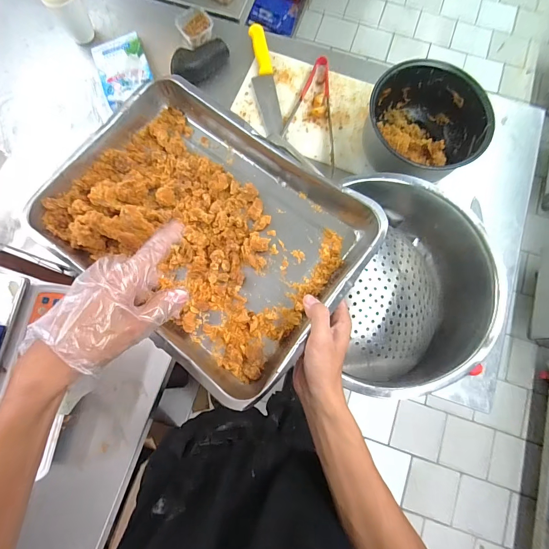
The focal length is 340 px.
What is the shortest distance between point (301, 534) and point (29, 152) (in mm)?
920

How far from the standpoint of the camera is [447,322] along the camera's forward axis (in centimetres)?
63.9

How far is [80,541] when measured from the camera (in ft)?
1.92

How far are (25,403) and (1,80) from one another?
918 mm

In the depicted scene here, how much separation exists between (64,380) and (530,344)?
5.606 feet

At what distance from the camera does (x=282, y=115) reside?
0.77 meters

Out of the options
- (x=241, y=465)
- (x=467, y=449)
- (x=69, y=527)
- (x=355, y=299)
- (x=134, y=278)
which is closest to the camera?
(x=134, y=278)

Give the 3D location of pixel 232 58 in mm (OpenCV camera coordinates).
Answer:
(-102, -524, 820)

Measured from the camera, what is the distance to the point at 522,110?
2.705ft

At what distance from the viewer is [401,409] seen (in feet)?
4.65

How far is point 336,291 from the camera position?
1.245 ft

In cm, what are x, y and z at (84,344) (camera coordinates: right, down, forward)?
(-15.2, 5.6, 26.9)

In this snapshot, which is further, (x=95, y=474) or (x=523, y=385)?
(x=523, y=385)

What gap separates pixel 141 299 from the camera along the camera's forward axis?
326 millimetres

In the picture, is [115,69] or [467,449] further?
[467,449]

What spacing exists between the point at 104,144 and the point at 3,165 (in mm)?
477

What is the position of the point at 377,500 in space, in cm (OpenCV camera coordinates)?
(11.1, 24.3, 36.4)

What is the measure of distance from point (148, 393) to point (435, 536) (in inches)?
53.22

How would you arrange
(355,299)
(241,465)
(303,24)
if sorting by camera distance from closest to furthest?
(241,465), (355,299), (303,24)

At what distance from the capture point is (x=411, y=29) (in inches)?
81.68

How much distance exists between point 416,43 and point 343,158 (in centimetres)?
186.4

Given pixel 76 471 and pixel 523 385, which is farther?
pixel 523 385

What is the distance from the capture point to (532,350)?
142.2 cm
